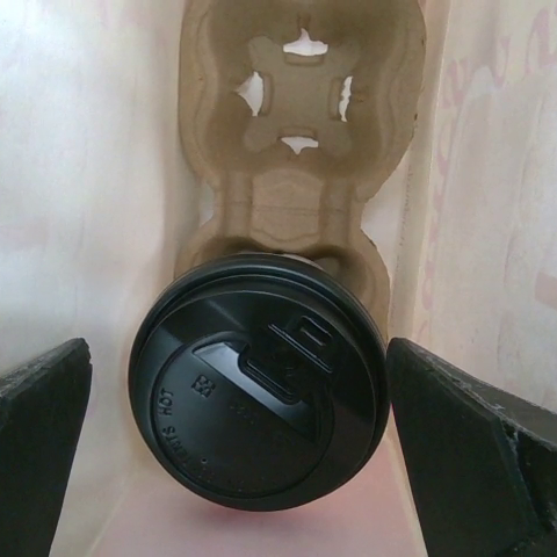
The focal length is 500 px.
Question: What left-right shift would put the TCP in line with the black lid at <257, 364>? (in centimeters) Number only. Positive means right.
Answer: +0.5

